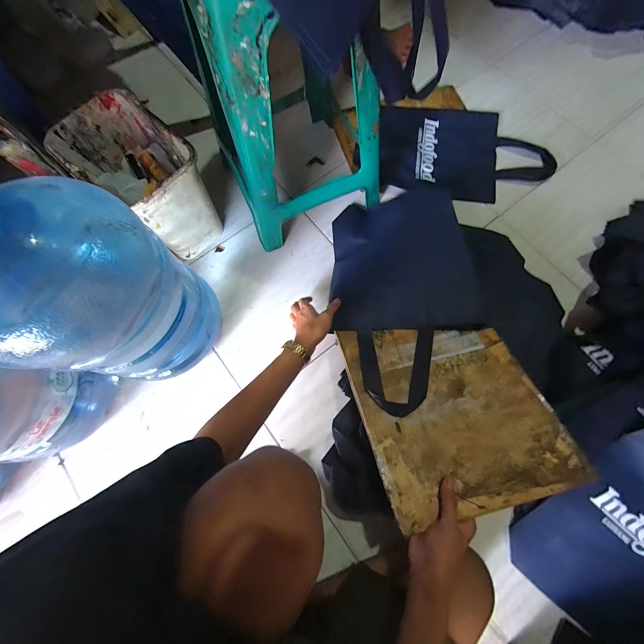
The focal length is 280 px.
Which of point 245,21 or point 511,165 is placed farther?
point 511,165

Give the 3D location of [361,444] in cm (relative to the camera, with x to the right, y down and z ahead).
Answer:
(7.1, 22.3, 50.7)

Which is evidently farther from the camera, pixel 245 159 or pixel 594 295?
pixel 594 295

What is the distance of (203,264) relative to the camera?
733 mm

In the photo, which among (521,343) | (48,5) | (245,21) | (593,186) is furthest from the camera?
(48,5)

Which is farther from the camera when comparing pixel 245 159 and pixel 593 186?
pixel 593 186

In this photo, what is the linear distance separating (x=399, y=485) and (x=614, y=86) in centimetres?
132.5

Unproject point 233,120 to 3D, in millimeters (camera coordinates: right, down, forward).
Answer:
(-145, -329, 457)

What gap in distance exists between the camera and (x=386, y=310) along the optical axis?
588 mm

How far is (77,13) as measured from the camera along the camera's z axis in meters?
0.908

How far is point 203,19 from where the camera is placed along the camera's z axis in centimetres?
35.7

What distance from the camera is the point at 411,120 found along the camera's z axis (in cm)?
83.3

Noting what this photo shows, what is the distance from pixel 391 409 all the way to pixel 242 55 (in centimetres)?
55.8

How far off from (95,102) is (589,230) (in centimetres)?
119.7

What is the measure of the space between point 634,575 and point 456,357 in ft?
1.611

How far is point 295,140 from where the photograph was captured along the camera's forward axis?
826 millimetres

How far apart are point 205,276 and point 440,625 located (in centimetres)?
76.2

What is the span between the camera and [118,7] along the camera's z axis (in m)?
0.978

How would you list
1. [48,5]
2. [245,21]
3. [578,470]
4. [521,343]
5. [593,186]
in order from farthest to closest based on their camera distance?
[48,5], [593,186], [521,343], [578,470], [245,21]

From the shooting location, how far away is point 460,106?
0.860m

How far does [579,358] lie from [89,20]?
1.771 metres

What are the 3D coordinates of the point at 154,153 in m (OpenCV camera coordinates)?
(-0.385, -0.388, 0.642)

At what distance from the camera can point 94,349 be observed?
38.7 centimetres
